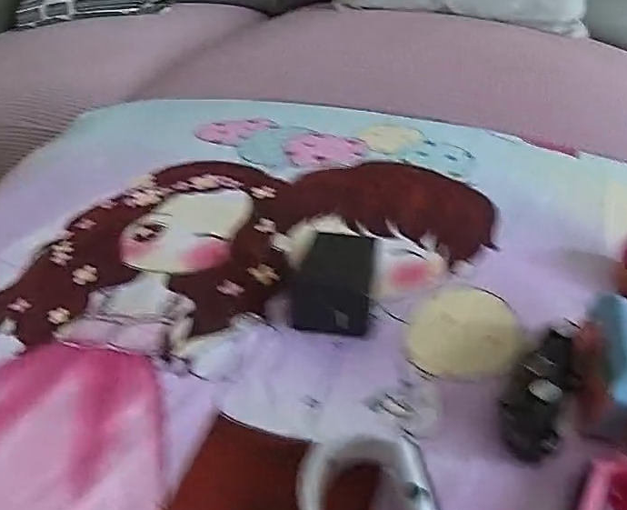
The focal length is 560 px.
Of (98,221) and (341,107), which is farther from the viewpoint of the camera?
(341,107)

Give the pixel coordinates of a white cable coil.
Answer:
[371, 504]

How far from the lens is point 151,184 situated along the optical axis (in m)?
0.395

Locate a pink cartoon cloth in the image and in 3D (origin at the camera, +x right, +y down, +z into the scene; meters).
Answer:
[38,435], at (-0.130, 0.076, 0.228)

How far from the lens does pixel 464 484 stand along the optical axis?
0.208 m

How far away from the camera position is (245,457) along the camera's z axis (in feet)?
0.727

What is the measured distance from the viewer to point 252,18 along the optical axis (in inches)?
39.46

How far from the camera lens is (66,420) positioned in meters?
0.235

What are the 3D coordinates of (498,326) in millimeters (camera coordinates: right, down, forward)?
(97, 36, 281)

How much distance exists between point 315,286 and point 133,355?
0.098 metres

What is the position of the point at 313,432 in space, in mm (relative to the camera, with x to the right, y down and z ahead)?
(-1, 76, 232)

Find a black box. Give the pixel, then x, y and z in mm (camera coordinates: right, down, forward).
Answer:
(333, 282), at (10, 13, 275)

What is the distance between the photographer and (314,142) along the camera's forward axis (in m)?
0.443

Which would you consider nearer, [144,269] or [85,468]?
[85,468]

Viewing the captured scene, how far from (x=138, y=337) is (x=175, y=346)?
22 mm

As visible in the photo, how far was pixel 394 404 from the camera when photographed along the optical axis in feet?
0.801

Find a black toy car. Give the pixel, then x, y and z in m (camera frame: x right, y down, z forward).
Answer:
(535, 395), at (0.090, 0.055, 0.208)

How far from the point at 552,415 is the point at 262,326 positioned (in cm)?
15.0

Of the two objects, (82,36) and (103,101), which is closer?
(103,101)

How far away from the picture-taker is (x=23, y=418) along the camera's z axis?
23.5 centimetres

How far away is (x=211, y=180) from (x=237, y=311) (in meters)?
0.134
